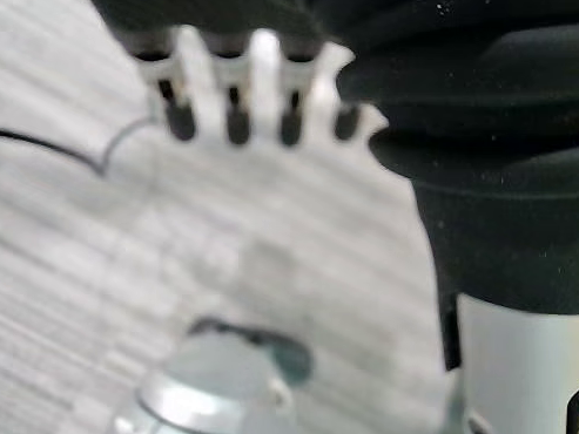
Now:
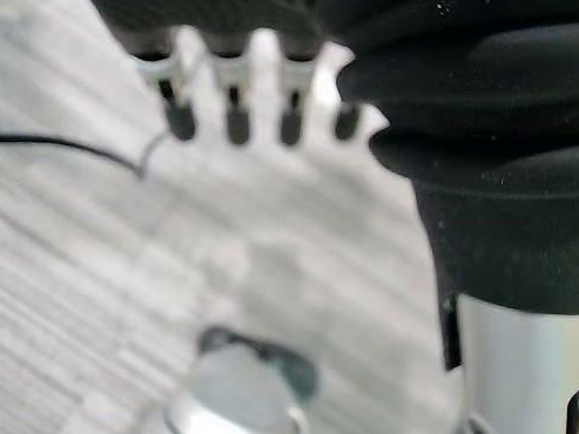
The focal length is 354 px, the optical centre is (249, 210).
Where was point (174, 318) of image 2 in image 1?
[161, 315]
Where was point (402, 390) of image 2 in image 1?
[392, 362]
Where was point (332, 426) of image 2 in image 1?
[328, 405]
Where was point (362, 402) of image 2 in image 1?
[354, 379]
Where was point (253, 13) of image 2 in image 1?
on the gripper
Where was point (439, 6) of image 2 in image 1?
on the gripper
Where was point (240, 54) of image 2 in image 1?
on the gripper
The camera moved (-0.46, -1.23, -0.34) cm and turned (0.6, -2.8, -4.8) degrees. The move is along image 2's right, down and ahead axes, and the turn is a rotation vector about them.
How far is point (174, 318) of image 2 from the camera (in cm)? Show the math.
Match in image 1: (161, 315)
Lens distortion: small
With the camera's turn undone = (161, 315) rotated by (-0.6, 2.8, 4.8) degrees = (170, 311)
Shift in y = 311 − 318 = -7 px, too small to triangulate
Estimated depth ≈ 49.7 cm
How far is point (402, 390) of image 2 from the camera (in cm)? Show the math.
Match in image 1: (392, 362)
Lens distortion: small
With the camera's turn undone = (392, 362) rotated by (-0.6, 2.8, 4.8) degrees = (399, 382)
Shift in y = 382 − 390 = -8 px, too small to triangulate
Estimated depth ≈ 52.5 cm
